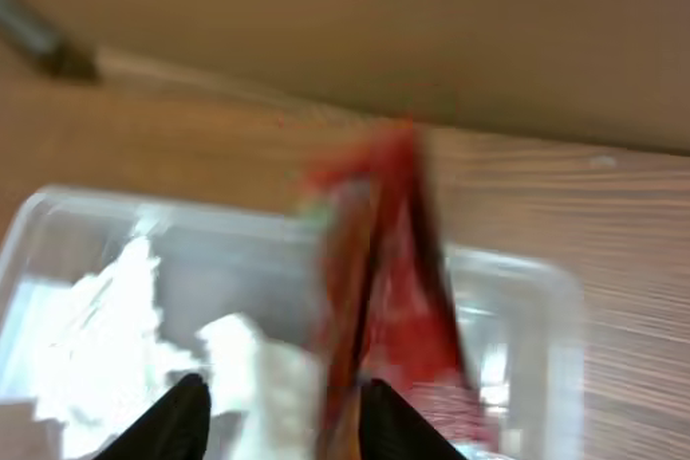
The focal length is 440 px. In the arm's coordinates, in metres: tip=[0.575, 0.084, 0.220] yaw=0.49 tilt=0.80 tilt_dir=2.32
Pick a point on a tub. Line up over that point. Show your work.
Tub: at (18, 270)
Where the gripper would land: (362, 387)
Offset right in the image: about -0.210 m
Offset up in the image: about 0.069 m
Image right, in the arm's axes = (cos(yaw), sin(yaw)) = (cos(0.49), sin(0.49)) = (0.882, 0.471)
Image up, in the arm's axes = (-sin(yaw), cos(yaw)) = (-0.471, 0.882)
Move = offset right * image right + offset up * image up = -0.210 * (0.882, 0.471) + 0.069 * (-0.471, 0.882) = (-0.218, -0.038) m
Goal = tip + move = (0.575, 0.084) + (-0.218, -0.038) = (0.357, 0.046) m
Length of the move = sqrt((-0.218)^2 + (-0.038)^2) = 0.221 m
Lined up before moving (within 0.02 m)? 0.221 >= 0.02, so no
